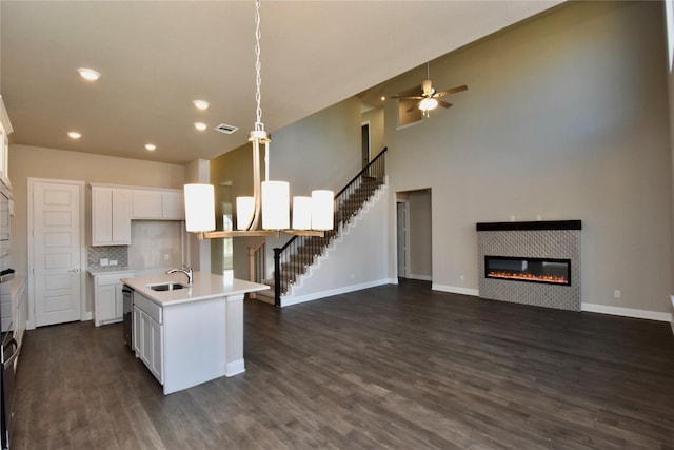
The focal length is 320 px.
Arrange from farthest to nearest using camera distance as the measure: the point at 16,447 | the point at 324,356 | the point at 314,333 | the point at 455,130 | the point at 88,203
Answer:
1. the point at 455,130
2. the point at 88,203
3. the point at 314,333
4. the point at 324,356
5. the point at 16,447

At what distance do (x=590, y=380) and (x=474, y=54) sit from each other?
6691mm

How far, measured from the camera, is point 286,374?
336cm

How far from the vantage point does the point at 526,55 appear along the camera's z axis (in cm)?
636

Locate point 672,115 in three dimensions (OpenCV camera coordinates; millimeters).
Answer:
(4528, -1479, 4332)

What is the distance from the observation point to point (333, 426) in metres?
2.48

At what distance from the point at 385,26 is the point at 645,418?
11.8ft

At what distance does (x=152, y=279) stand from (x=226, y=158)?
16.9 ft

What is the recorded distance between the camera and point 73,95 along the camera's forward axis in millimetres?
3412

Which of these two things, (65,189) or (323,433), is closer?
(323,433)

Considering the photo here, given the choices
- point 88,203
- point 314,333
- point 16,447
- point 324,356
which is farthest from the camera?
point 88,203

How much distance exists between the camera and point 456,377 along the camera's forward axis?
3.24m

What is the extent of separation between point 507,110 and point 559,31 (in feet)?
5.00

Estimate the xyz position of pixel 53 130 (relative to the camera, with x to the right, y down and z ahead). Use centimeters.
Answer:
(-395, -132, 447)

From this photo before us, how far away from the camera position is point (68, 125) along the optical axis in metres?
4.31

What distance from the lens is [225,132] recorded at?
474 centimetres

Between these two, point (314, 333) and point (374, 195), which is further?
point (374, 195)

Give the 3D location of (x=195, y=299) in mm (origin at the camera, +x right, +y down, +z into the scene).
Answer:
(-1370, 723, 3104)

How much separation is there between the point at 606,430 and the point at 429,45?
3.24m

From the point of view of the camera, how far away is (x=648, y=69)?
5.11m

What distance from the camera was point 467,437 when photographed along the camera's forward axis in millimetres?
2320

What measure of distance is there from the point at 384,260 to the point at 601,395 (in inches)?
233

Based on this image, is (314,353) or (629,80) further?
(629,80)
